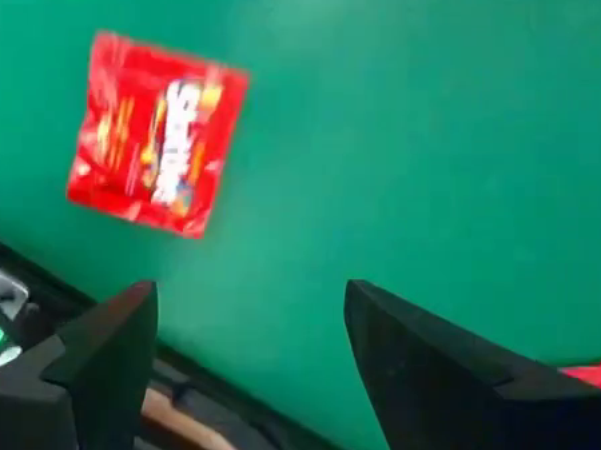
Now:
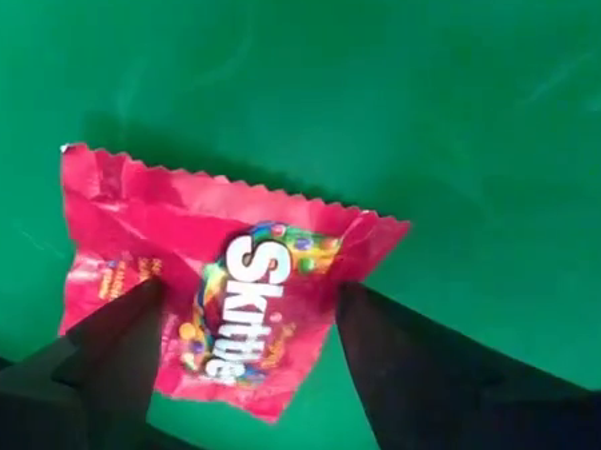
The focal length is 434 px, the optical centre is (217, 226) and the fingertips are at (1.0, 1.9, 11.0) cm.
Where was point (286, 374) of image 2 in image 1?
[203, 189]
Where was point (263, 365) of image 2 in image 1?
[191, 179]
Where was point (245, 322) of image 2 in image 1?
[177, 138]
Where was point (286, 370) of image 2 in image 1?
[203, 185]
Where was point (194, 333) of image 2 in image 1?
[149, 157]
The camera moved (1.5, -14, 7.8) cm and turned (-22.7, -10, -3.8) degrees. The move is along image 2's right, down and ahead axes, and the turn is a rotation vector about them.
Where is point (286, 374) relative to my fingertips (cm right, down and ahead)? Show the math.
Match in image 1: (203, 189)
Lens distortion: small
Corrected for the turn = (203, 189) rotated by (22.7, 10, 3.8) degrees = (292, -1)
Parallax in y = -1 - 374 = -375 px
Pixels from centre = -1 - 226 = -227 px
Depth = (focal length * move down - pixels from centre * move ahead) / parallax = (434 * (-14) - (-227) * 7.8) / (-375) = (-6076 - (-1770.6)) / (-375) = -4305.4 / (-375) = 11.5 cm
Right of the camera = (x - centre x) * depth / focal length = (286 - 217) * 11.5 / 434 = 1.8 cm
Down from the camera = (y - centre y) * depth / focal length = (374 - 226) * 11.5 / 434 = 3.9 cm
Offset = (right, down, depth) - fingertips = (1.8, 3.9, 11.5) - (1.0, 1.9, 11.0) = (0.8, 2.0, 0.5) cm
Between the fingers? no
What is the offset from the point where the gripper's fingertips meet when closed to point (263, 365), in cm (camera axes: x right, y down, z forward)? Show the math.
Match in image 1: (191, 179)
Lens distortion: small
Corrected for the turn = (191, 179) rotated by (22.7, 10, 3.8) degrees = (280, -14)
Parallax in y = -14 - 365 = -379 px
Pixels from centre = -14 - 226 = -240 px
Depth = (focal length * move down - pixels from centre * move ahead) / parallax = (434 * (-14) - (-240) * 7.8) / (-379) = (-6076 - (-1872)) / (-379) = -4204 / (-379) = 11.1 cm
Right of the camera = (x - centre x) * depth / focal length = (263 - 217) * 11.1 / 434 = 1.2 cm
Down from the camera = (y - centre y) * depth / focal length = (365 - 226) * 11.1 / 434 = 3.6 cm
Offset = (right, down, depth) - fingertips = (1.2, 3.6, 11.1) - (1.0, 1.9, 11.0) = (0.2, 1.7, 0.1) cm
Between the fingers? maybe
